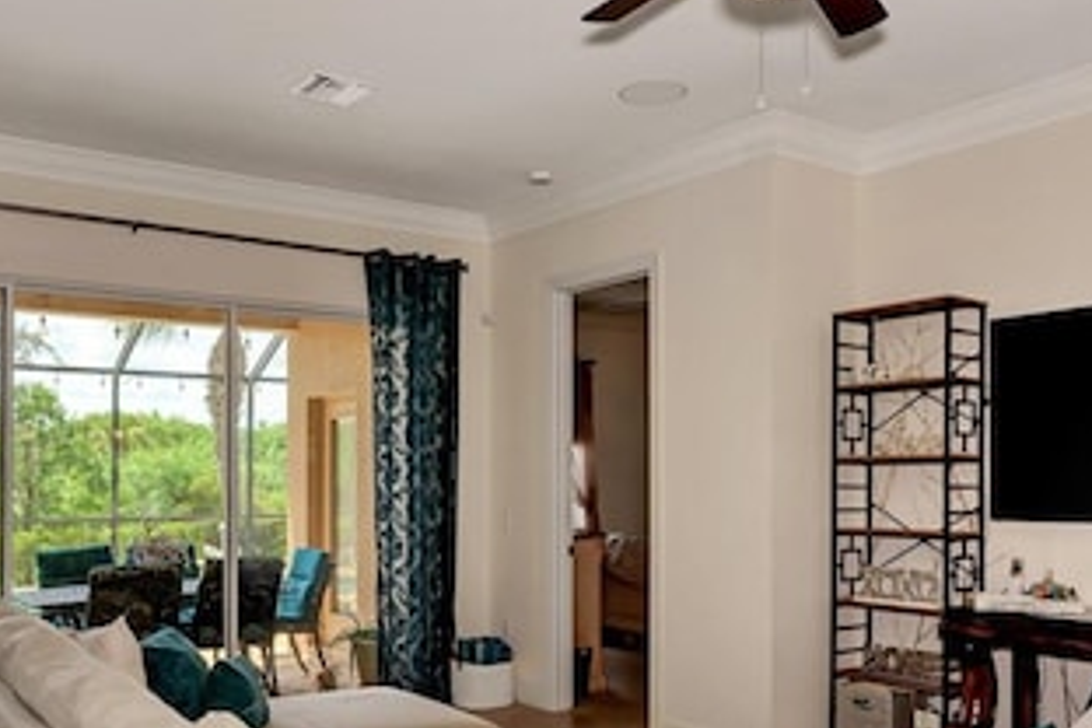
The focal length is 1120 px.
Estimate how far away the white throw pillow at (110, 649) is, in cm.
322.0
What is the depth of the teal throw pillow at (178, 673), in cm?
332.6
